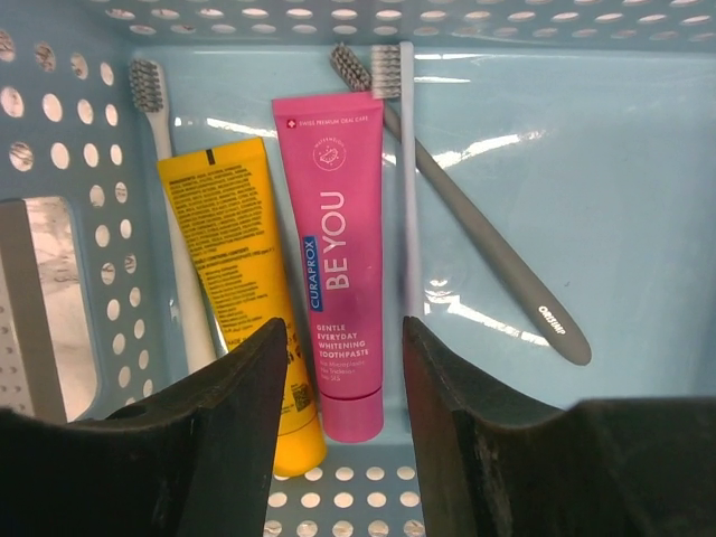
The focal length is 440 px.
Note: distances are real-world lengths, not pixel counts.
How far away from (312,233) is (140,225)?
0.245 feet

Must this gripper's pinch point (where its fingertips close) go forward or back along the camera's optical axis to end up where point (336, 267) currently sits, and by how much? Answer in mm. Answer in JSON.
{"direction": "forward", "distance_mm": 33}

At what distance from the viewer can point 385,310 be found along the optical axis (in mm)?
210

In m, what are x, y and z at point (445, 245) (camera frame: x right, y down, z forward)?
(0.039, -0.012, 0.203)

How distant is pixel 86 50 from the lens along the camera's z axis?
0.481 feet

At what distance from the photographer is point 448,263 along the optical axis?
205mm

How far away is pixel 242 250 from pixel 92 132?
0.068 meters

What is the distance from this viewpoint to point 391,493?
0.198m

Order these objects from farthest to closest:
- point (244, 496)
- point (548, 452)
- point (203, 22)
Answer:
point (203, 22)
point (244, 496)
point (548, 452)

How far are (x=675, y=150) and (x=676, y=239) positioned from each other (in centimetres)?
4.1

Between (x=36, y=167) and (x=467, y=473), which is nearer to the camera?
(x=467, y=473)

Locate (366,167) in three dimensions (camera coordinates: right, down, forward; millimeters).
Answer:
(2, -43, 181)

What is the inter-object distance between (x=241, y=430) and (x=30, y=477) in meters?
0.055

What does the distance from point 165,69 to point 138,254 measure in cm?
7.8

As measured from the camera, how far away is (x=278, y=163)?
0.192 meters

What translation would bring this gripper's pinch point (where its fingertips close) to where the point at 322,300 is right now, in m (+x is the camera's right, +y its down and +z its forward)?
(-0.010, -0.007, 0.036)

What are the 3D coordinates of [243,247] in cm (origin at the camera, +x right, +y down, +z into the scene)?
(-5.0, -1.0, 18.7)

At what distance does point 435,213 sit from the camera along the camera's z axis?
19.9 cm

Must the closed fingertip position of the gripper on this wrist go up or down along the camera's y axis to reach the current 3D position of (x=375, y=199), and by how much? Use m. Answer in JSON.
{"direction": "up", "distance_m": 0.050}

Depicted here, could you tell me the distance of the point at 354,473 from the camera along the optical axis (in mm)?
208

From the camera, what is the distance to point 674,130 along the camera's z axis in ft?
0.626

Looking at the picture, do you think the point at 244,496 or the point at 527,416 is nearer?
the point at 527,416

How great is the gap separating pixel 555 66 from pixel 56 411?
22.8 centimetres

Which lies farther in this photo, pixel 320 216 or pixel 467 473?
pixel 320 216

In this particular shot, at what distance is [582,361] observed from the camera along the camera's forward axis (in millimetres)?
213

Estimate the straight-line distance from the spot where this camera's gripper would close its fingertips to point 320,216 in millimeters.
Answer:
54

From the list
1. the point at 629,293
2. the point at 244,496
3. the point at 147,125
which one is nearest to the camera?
the point at 244,496
